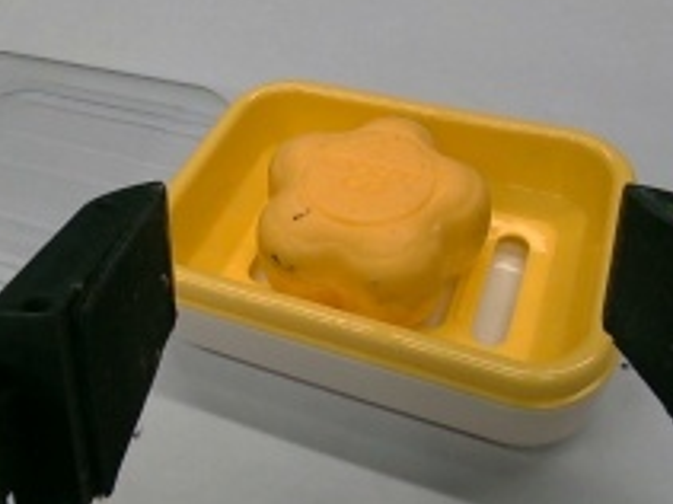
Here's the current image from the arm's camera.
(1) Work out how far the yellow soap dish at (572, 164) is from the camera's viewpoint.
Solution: 0.208 m
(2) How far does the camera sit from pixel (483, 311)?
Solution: 0.203 m
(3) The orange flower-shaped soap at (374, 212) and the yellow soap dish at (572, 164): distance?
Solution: 0.070 m
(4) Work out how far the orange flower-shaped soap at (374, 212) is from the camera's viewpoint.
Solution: 0.178 m
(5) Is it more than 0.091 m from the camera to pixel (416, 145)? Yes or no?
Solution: Yes
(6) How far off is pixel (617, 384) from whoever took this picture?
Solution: 0.193 m
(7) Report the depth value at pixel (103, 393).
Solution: 0.072 m
